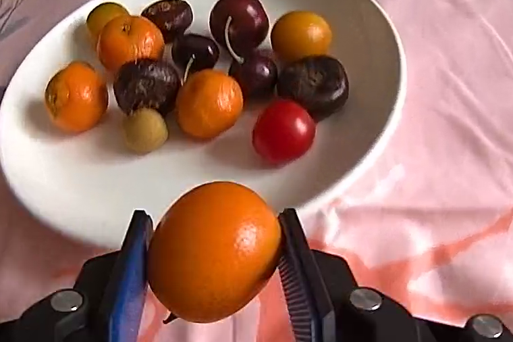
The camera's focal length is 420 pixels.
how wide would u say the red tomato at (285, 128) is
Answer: 3.1 centimetres.
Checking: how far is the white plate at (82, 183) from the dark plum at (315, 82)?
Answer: 14.2 centimetres.
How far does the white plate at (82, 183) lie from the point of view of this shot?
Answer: 22.8 centimetres.
